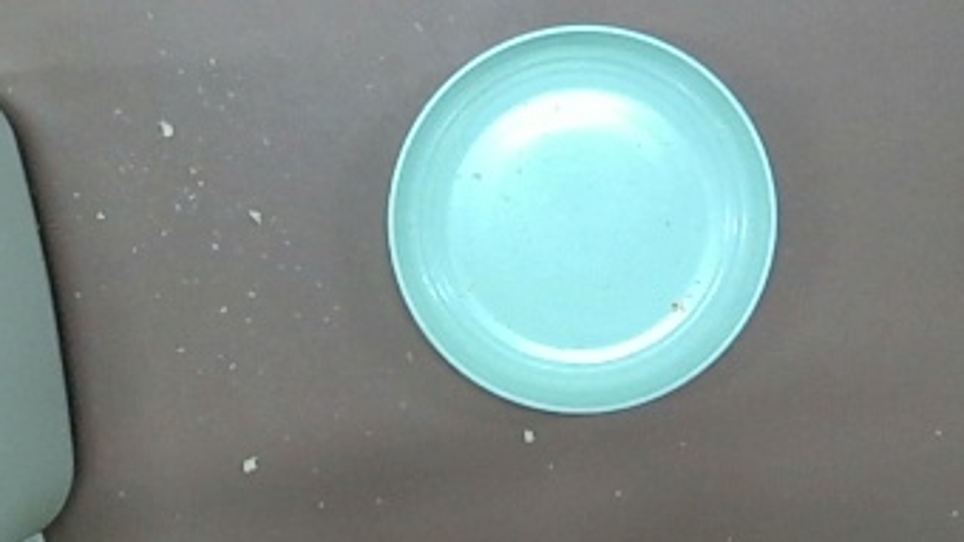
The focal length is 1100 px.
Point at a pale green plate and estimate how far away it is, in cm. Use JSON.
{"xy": [579, 197], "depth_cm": 57.6}
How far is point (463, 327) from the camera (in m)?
0.576
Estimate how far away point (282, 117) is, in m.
0.579
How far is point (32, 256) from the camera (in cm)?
55.7
